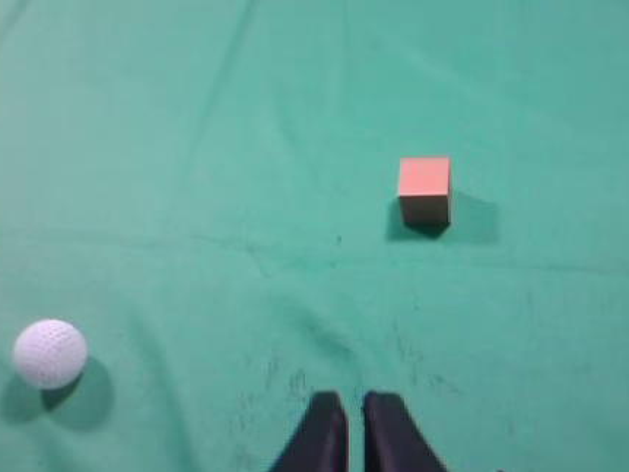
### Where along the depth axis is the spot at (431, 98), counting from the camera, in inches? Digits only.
20.7

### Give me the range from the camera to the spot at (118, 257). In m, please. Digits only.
0.496

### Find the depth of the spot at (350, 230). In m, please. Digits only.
0.465

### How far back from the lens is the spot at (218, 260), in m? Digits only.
0.475

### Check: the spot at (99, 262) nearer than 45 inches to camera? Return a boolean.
True

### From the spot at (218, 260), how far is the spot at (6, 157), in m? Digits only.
0.229

